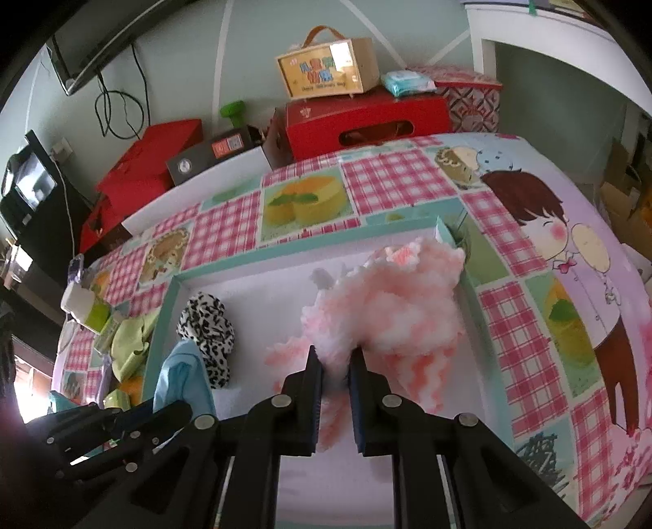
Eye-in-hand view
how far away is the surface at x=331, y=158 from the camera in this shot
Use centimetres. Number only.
35.1
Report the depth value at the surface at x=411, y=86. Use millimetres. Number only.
361
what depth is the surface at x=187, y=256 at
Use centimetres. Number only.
31.4
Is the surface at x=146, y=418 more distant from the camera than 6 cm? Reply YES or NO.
YES
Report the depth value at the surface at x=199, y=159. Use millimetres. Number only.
383
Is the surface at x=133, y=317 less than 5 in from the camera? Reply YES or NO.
NO
